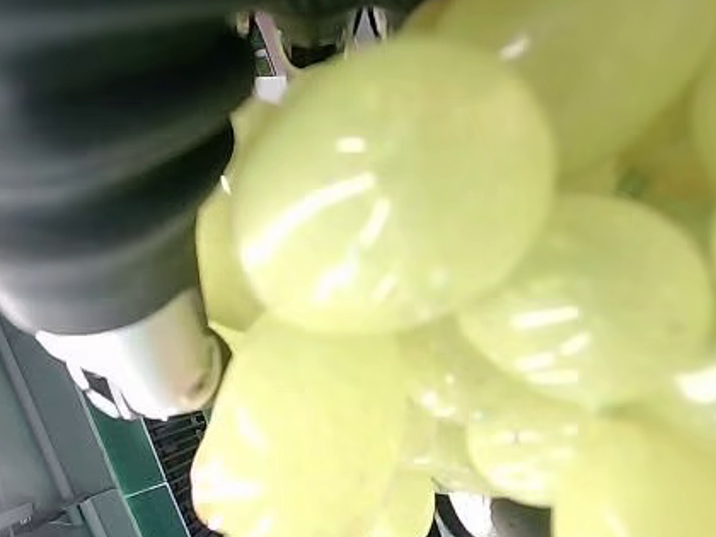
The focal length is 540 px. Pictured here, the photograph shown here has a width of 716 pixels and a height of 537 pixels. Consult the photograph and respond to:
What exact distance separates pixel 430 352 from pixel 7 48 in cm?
5.3

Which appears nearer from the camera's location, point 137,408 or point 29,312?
point 29,312

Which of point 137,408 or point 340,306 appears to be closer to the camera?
point 340,306

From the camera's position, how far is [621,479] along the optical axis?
0.063 m

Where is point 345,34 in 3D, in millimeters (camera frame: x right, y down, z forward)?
(-2, -43, 103)

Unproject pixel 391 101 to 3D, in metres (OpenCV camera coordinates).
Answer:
(0.003, -0.016, 0.053)

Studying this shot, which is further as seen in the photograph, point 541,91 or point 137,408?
point 137,408

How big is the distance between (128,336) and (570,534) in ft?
0.209

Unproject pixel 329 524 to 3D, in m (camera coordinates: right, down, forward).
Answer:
(-0.004, 0.035, 0.072)

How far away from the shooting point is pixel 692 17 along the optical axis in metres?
0.055

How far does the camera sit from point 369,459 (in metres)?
0.071

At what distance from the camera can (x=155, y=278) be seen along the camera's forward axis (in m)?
0.069

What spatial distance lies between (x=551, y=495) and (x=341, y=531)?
0.029 m

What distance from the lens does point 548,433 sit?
0.069 metres

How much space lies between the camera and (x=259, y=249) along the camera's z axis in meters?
0.060

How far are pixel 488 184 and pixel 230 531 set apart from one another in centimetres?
6.0

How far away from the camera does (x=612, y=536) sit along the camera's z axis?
6.3 cm

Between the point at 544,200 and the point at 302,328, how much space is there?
3.2 cm

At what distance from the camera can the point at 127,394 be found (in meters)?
0.087

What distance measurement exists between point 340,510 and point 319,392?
0.054 feet

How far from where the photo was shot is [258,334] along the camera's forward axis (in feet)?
0.253
